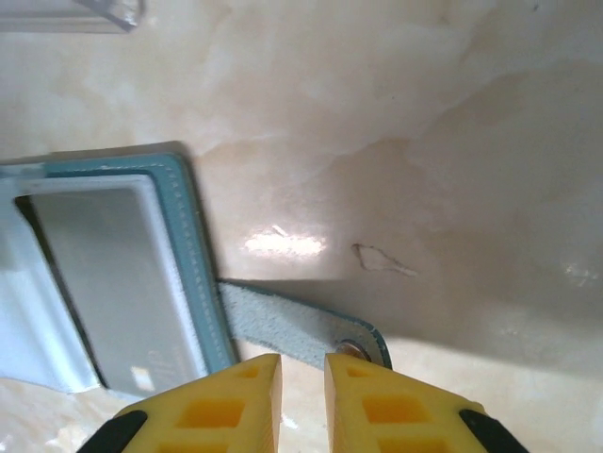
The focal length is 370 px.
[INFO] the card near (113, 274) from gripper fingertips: 0.071 meters
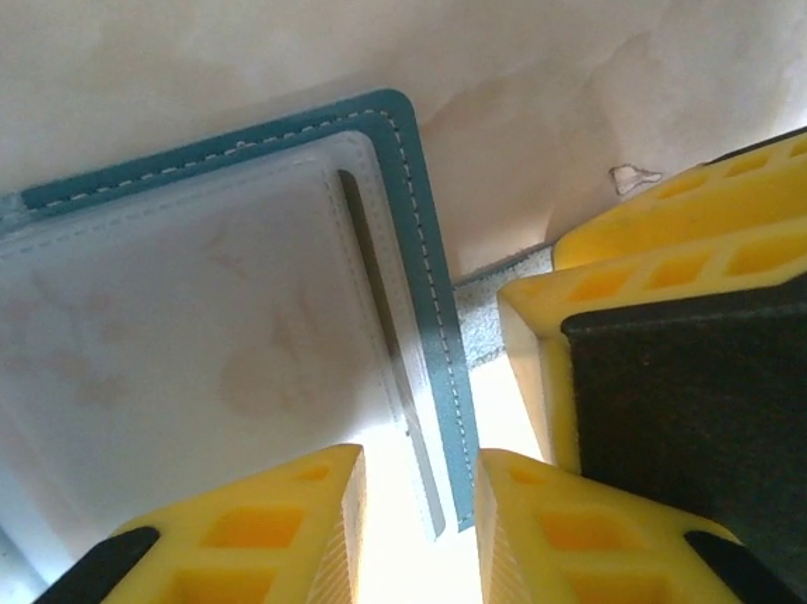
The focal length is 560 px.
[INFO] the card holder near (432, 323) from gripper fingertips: 0.029 meters
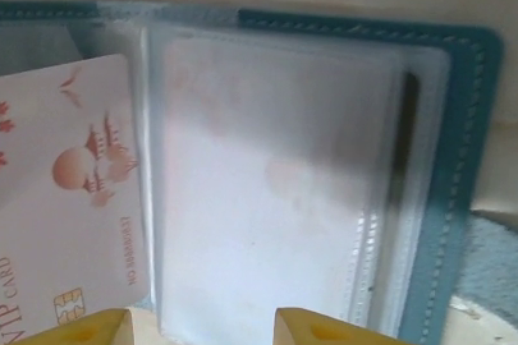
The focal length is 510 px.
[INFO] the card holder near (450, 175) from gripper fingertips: 0.063 meters
